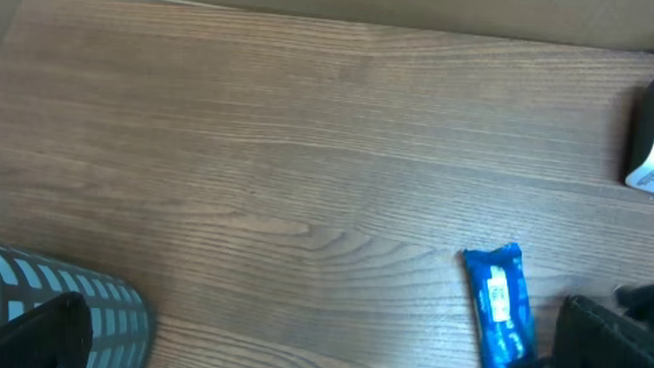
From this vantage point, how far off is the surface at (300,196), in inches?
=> 19
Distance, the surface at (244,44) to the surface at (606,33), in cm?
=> 42
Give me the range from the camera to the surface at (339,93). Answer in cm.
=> 52
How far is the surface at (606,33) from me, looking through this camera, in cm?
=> 48
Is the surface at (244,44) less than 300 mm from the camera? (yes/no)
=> no
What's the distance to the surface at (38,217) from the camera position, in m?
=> 0.52
